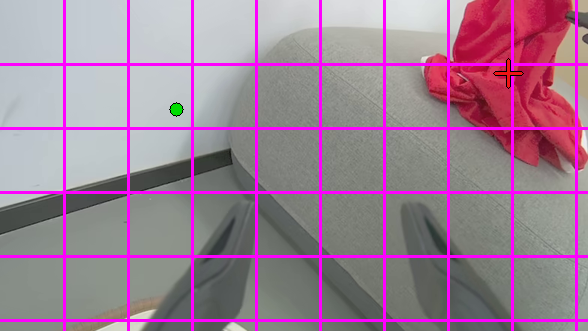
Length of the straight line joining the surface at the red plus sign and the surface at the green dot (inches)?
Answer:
18.0
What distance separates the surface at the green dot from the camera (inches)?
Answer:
22.4
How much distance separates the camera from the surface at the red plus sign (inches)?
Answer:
16.0
